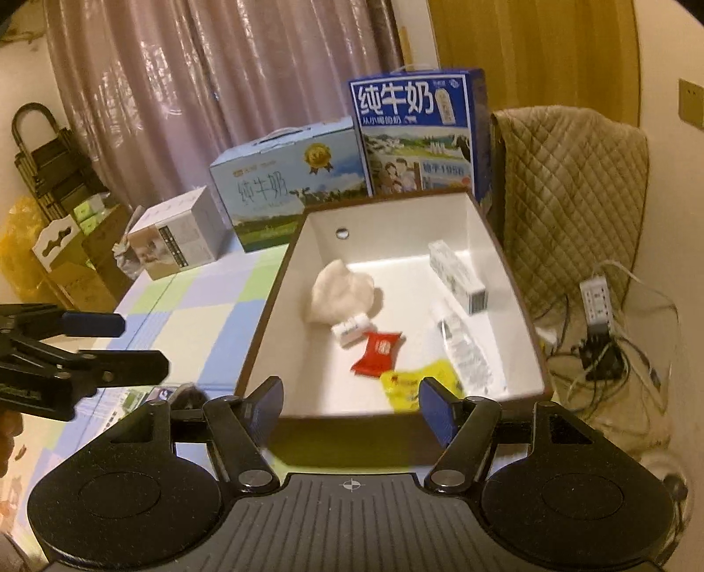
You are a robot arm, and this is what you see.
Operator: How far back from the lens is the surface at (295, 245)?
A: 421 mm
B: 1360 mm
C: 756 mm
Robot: A
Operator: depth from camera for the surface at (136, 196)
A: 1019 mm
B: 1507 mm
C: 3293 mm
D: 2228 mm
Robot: B
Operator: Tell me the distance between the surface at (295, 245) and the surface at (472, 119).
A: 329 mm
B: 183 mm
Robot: A
